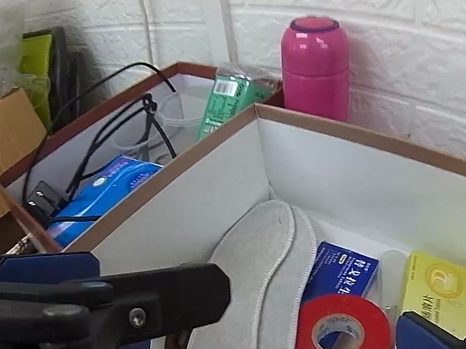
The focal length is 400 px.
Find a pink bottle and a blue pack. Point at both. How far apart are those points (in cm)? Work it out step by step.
Pink bottle: at (316, 53), depth ≈ 32.5 cm
Blue pack: at (123, 173), depth ≈ 38.5 cm
Difference across the image ≈ 21.4 cm
Depth difference = 38.5 − 32.5 = 6.0 cm
Distance = √(difference across the image² + depth difference²) = √(21.4² + 6.0²) = 22.2 cm
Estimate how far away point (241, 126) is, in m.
0.349
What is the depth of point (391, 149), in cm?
30.3
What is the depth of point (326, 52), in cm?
32.5
